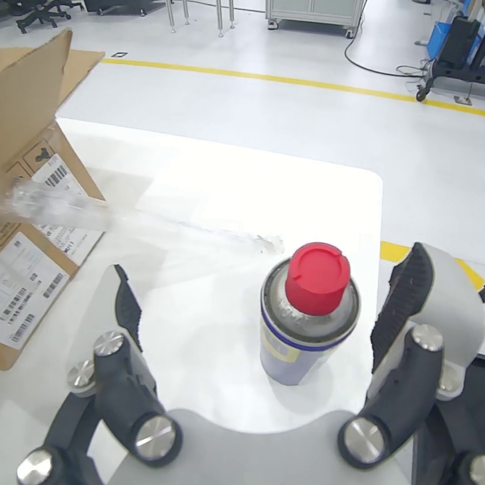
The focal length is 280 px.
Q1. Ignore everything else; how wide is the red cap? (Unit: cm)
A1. 3.2

